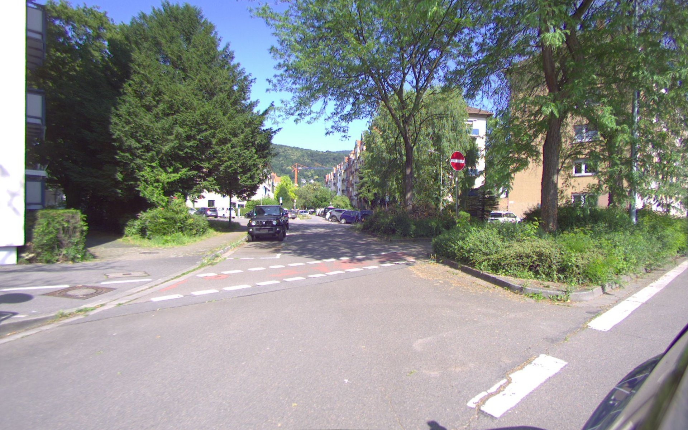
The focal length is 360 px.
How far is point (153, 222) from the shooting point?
14.2 meters

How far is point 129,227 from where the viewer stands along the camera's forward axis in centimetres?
1720

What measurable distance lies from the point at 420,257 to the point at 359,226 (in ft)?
43.2

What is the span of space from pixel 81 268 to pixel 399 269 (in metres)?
7.26

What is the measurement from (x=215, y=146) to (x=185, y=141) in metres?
1.37

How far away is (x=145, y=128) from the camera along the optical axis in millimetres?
15706

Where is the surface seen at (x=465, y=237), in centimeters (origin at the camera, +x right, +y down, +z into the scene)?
(330, 66, 932)

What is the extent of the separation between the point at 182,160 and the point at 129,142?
2327mm

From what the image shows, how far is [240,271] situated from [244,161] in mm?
11099

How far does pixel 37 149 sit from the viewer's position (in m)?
20.8

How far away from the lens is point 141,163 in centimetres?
1582

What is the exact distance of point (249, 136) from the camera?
1828 cm

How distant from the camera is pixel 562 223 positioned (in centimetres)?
1119

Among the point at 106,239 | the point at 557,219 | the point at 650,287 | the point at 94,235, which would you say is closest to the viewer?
the point at 650,287

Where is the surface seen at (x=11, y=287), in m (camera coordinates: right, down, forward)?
(-5.60, 1.26, 6.07)

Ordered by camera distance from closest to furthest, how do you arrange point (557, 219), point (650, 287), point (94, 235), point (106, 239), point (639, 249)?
1. point (650, 287)
2. point (639, 249)
3. point (557, 219)
4. point (106, 239)
5. point (94, 235)

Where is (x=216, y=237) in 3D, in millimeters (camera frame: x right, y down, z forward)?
(-5739, 1187, 16695)

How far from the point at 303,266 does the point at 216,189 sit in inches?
482

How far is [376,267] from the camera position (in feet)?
29.3

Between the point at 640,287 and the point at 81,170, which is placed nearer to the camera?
the point at 640,287

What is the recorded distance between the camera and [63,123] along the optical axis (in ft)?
69.1

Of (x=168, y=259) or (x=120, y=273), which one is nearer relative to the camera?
(x=120, y=273)
